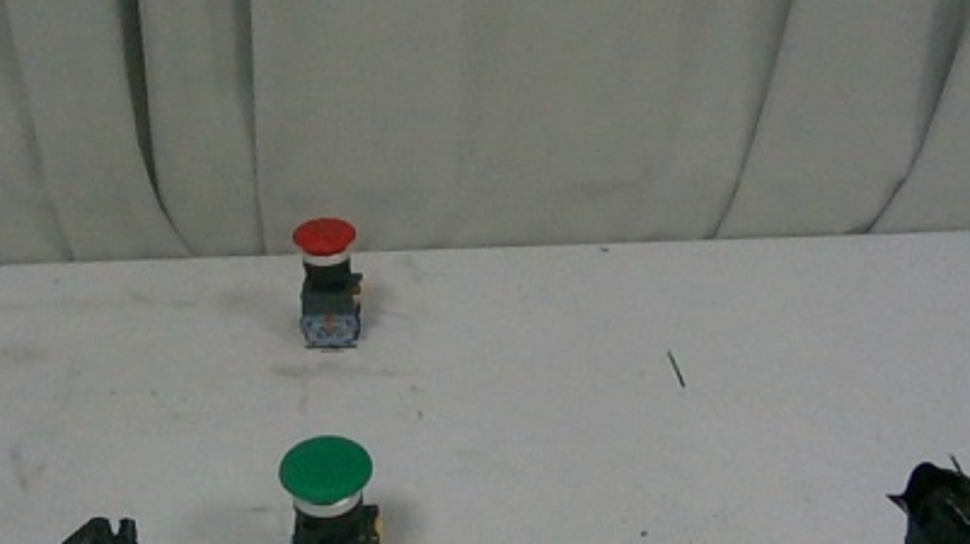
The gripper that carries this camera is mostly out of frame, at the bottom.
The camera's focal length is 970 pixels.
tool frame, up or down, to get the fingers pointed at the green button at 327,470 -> down
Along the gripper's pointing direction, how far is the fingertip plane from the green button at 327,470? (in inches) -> 9.2 inches
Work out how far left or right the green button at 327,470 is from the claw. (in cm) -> 3.9 centimeters left
